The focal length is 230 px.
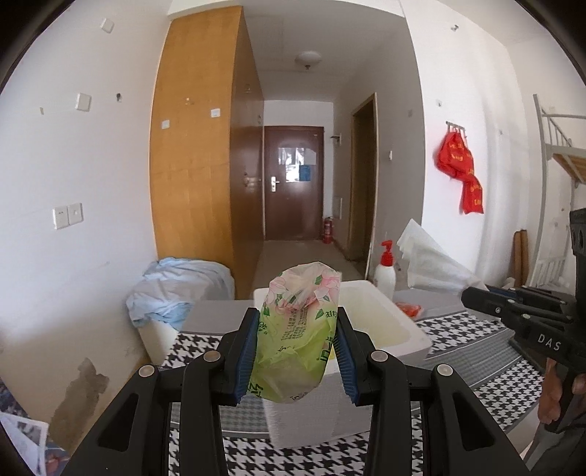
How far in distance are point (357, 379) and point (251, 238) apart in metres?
2.34

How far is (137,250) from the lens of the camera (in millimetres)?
1160

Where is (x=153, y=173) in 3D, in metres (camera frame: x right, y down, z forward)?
(-0.956, -0.554, 1.236)

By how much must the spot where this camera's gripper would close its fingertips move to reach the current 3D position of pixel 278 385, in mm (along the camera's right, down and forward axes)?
(-8, 28, -34)

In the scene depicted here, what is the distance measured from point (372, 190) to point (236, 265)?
5.256 ft

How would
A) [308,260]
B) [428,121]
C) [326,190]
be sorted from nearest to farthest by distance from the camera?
1. [428,121]
2. [308,260]
3. [326,190]

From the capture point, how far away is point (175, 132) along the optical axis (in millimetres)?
1167

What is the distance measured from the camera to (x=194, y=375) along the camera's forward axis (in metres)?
0.07

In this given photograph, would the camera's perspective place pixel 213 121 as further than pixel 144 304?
Yes

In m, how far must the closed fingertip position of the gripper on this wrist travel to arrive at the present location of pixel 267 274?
2.52

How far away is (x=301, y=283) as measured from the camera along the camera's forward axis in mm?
128

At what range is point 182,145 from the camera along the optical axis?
3.947 ft

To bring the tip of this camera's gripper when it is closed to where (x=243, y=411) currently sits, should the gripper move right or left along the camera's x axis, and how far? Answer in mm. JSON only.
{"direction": "left", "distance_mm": 77}

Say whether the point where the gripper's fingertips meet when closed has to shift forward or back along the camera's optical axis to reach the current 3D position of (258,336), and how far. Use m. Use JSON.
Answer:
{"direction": "back", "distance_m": 0.021}

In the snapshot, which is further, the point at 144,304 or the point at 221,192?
the point at 221,192

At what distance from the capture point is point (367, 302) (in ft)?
1.02

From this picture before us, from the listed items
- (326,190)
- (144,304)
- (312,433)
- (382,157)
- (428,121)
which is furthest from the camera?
(326,190)

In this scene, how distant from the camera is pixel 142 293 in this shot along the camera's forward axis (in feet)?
3.40

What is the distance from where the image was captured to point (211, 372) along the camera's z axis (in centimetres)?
7.1

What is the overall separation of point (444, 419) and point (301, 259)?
3.08 meters

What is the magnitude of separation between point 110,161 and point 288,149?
10.346 ft

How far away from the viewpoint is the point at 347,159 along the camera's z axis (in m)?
2.91

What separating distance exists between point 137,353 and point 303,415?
1.38 m

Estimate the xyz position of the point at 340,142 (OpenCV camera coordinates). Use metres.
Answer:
(0.712, -1.751, 3.178)

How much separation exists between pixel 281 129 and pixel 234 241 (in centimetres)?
283.1

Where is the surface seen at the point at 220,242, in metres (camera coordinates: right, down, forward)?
(-0.487, -0.080, 1.431)

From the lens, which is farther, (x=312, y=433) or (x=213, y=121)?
(x=213, y=121)
